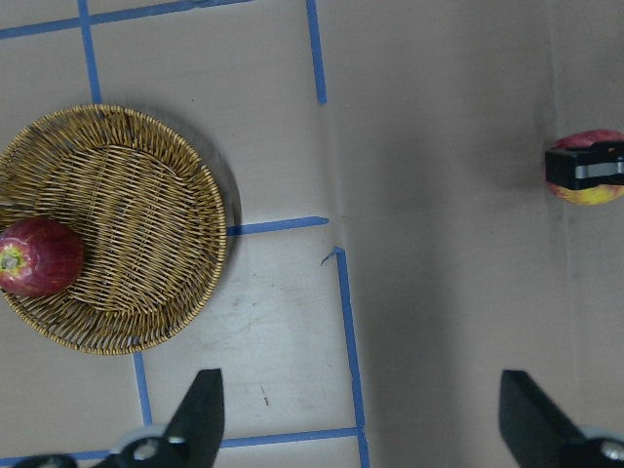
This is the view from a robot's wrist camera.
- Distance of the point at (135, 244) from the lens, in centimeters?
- 47.8 cm.
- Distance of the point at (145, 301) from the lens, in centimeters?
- 48.3 cm.
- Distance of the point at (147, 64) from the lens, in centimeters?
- 46.4 cm.
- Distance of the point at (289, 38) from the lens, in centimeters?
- 45.7 cm.
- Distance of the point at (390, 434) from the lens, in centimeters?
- 50.2 cm.
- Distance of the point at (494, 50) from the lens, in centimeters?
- 45.4 cm.
